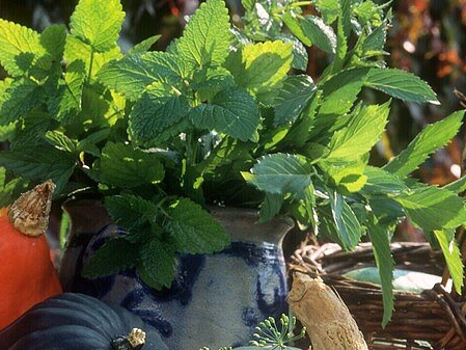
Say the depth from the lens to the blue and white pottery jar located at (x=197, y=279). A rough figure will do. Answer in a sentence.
From where the picture was taken, the blue and white pottery jar located at (x=197, y=279) is about 4 feet away.

